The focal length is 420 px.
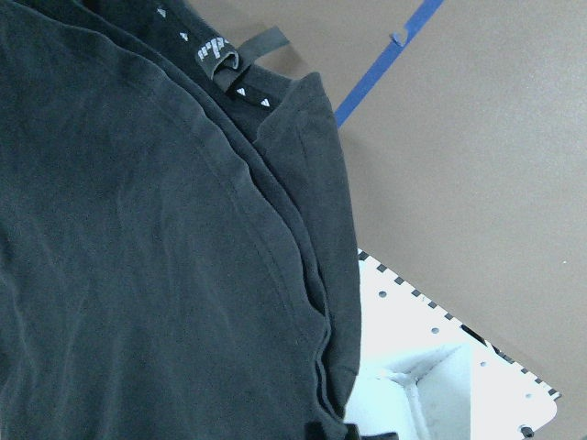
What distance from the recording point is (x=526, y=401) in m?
0.386

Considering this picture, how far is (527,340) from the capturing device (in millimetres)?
376

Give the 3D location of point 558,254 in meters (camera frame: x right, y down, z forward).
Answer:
(0.213, 0.029, 0.342)

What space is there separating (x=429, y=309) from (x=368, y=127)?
165 millimetres

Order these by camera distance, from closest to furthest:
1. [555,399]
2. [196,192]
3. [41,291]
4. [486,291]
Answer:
[196,192] < [41,291] < [486,291] < [555,399]

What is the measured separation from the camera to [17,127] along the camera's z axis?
11.07 inches

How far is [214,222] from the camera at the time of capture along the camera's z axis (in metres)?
0.244

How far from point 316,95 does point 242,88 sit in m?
0.063

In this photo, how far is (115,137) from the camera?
27.7 cm

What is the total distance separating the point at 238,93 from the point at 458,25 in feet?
0.495

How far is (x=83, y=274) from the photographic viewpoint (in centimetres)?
28.9

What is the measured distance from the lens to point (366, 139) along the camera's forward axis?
0.311m

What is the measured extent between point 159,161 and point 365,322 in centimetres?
21.7

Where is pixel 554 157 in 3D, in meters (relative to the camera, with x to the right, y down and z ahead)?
(0.191, -0.045, 0.311)

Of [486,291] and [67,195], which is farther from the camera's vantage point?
[486,291]

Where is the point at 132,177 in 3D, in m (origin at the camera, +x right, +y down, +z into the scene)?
(-0.105, -0.027, 0.276)

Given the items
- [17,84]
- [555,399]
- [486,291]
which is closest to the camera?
[17,84]

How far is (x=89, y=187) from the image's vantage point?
285 millimetres

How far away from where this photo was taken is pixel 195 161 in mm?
258

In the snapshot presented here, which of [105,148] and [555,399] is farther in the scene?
[555,399]

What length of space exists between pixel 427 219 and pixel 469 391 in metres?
0.149

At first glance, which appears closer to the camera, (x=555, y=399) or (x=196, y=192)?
(x=196, y=192)

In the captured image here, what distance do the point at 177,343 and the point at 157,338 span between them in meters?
0.018
